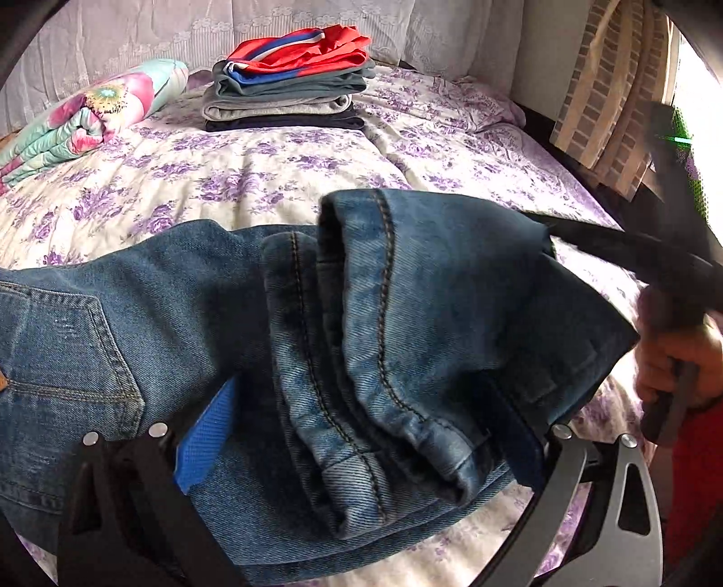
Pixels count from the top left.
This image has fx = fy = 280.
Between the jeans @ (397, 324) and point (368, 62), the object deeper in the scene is point (368, 62).
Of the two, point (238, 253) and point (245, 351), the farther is point (238, 253).
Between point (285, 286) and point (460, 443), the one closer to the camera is point (460, 443).
